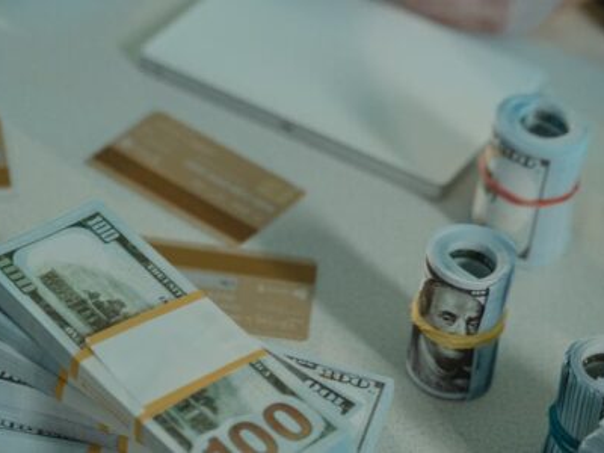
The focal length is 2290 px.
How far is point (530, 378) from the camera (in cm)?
88.7
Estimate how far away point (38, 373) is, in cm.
81.6
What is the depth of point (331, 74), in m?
1.010
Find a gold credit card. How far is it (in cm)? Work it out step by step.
Position in the image: (197, 177)
Edges: (114, 142), (281, 212)
Size in the image = √((281 − 114)² + (212 − 142)²) = 181 px
Real size ≈ 7.6 cm
Distance = focal length × real size ÷ size in the image = 2290 × 7.6 ÷ 181 = 96.2 cm
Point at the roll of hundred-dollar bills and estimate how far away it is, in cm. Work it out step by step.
Position in the image: (461, 311)
Edges: (444, 397), (477, 225)
Size in the image = √((477 − 444)² + (397 − 225)²) = 175 px
Real size ≈ 6.5 cm
Distance = focal length × real size ÷ size in the image = 2290 × 6.5 ÷ 175 = 85.1 cm
